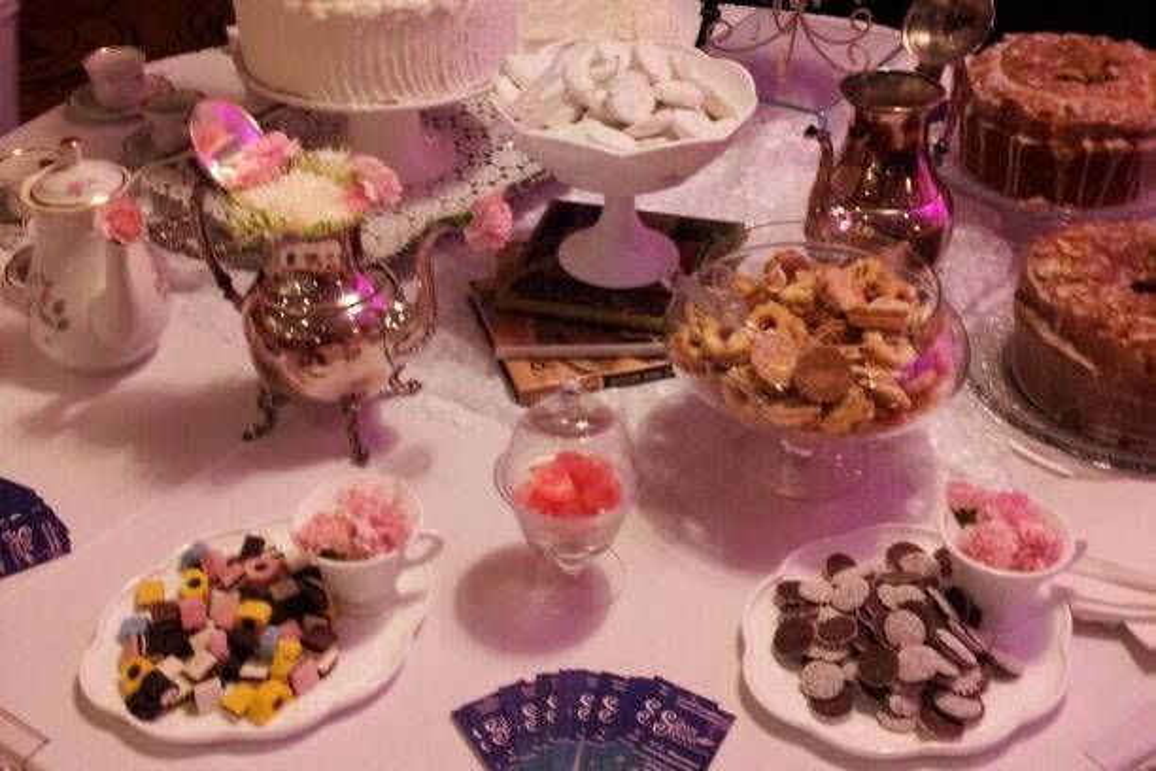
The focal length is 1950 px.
does the white pedestal cake stand at pixel column 380, row 129 sit further than 1 m away from the lens Answer: yep
Can you tell me which is farther away, the surface at column 267, row 27 or the silver teapot at pixel column 320, row 308? Answer: the surface at column 267, row 27
Tell me if the glass bowl of snack mix at pixel column 815, row 352 is nearer to the camera than 3 m. Answer: yep
Identify whichever of the surface at column 492, row 399 and the surface at column 1117, row 93 lies farther from the camera. Answer: the surface at column 1117, row 93
What's the 3D distance the glass bowl of snack mix at pixel column 815, row 352 to the white pedestal cake stand at pixel column 380, row 129? Answer: roughly 0.56 m
Check whether the distance from the camera to the surface at column 832, row 526 exceeds 0.6 m. Answer: yep
